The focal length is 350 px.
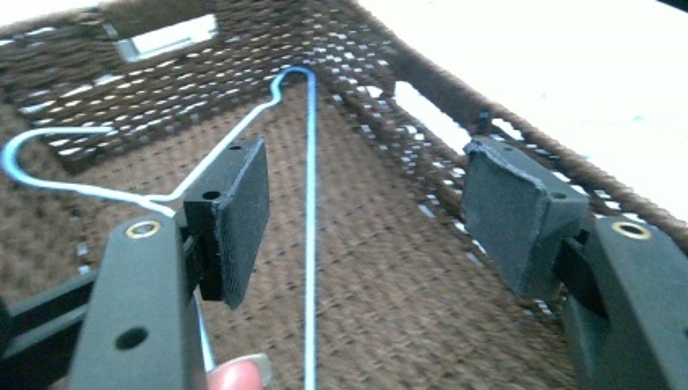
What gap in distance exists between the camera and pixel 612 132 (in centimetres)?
34.8

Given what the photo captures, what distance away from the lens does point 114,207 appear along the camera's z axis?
10.94 inches

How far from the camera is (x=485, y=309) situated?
0.796 feet

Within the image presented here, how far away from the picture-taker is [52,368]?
6.4cm

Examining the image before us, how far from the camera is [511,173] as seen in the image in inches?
3.52

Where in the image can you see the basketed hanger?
(312, 244)

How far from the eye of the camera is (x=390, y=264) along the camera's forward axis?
262 mm

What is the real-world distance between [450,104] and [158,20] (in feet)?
0.762

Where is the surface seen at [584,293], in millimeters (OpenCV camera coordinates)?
(51, 21, 73)

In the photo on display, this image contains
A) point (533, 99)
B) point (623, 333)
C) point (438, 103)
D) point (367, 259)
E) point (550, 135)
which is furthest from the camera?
point (533, 99)

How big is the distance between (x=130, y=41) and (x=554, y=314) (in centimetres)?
38.5

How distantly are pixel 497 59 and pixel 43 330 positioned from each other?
1.544 ft

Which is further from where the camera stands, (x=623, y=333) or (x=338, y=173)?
(x=338, y=173)

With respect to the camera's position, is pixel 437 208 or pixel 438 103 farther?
pixel 437 208

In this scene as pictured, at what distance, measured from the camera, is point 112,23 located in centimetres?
25.6

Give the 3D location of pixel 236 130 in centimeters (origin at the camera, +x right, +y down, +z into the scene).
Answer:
(-10.1, -6.0, 33.3)

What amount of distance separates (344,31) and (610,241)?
275mm

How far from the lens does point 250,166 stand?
0.312ft
